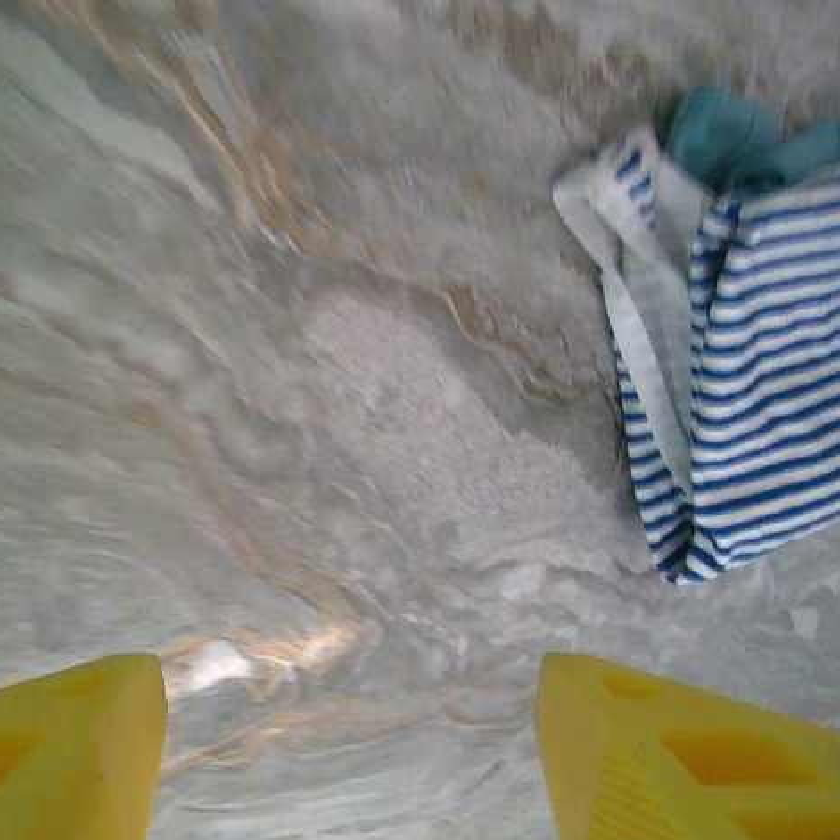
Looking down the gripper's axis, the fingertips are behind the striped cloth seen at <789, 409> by 7 in.
